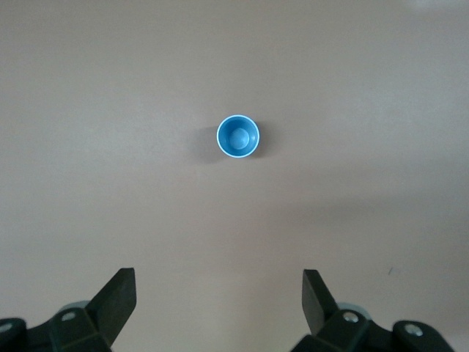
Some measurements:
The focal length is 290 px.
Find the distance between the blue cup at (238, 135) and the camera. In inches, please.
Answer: Depth: 23.8 in.
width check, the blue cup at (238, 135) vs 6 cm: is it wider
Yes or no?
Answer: yes
